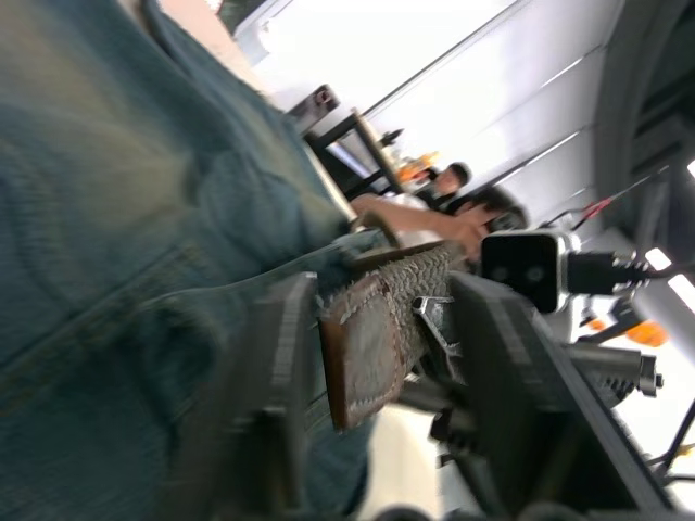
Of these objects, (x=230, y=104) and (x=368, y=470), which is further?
(x=230, y=104)

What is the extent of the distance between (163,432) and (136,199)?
4.42 inches

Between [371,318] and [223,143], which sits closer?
[371,318]

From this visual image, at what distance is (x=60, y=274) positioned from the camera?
0.142 meters

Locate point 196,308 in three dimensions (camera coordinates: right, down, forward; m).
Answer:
(-0.064, 0.020, 0.182)

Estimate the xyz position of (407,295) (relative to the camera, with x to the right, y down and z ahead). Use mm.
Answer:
(20, 11, 139)

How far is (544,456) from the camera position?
2.52 inches

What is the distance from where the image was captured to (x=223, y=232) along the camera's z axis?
255 mm

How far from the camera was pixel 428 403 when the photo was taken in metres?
0.198

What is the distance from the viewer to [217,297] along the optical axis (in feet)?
0.668

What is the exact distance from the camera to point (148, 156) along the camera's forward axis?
9.23 inches

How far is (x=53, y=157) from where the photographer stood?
0.580 ft

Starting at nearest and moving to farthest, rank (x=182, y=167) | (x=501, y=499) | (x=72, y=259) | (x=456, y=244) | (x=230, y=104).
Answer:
(x=501, y=499) → (x=72, y=259) → (x=456, y=244) → (x=182, y=167) → (x=230, y=104)

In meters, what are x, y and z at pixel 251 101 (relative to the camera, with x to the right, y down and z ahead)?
(-0.106, -0.179, 0.476)

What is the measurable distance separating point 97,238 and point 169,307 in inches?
1.54

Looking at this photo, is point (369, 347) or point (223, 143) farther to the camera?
point (223, 143)

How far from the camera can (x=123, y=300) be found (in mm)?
158

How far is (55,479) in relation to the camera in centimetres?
11.1

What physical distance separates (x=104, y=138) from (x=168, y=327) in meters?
0.110

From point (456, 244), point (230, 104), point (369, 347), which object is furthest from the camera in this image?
point (230, 104)

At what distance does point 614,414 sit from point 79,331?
146 mm

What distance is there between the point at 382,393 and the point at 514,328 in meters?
0.052

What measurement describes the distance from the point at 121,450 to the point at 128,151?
0.155 m
